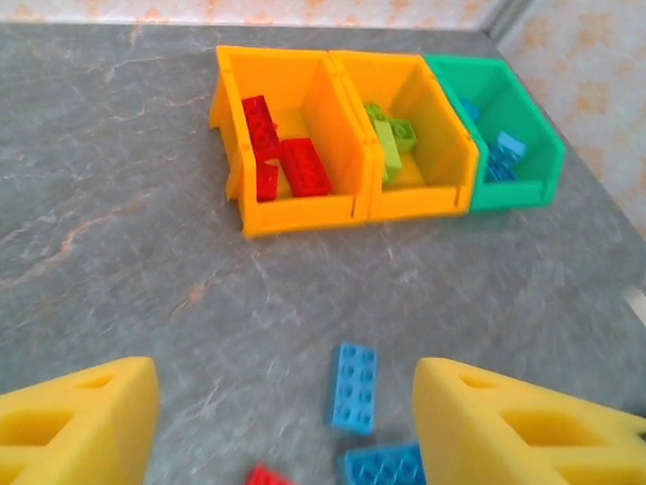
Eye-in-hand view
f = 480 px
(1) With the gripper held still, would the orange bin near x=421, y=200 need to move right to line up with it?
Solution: No.
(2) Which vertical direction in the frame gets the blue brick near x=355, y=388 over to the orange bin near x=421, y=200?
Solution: up
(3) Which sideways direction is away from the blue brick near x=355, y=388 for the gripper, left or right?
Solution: left
